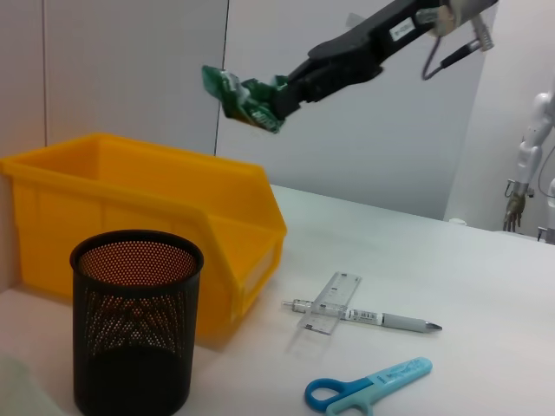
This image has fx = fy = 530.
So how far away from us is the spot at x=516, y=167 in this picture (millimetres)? 2289
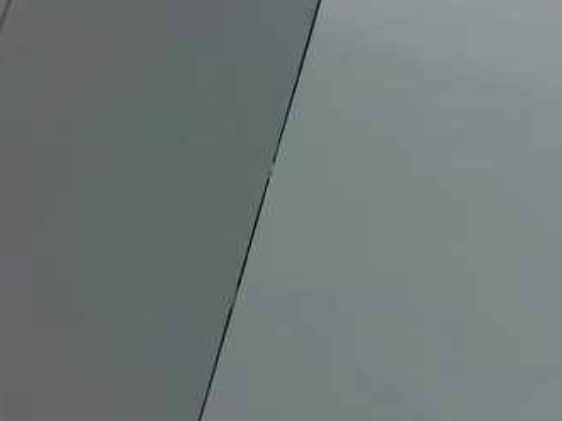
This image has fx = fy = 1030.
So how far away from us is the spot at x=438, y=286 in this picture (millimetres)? 873
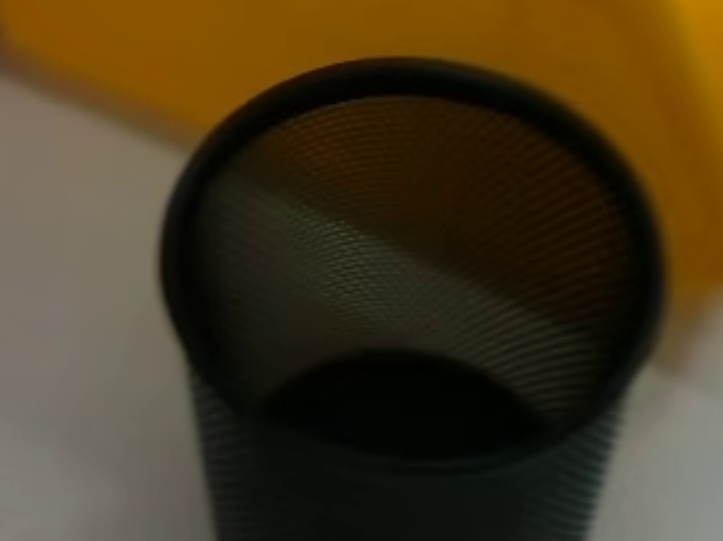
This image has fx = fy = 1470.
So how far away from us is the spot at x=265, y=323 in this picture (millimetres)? 311
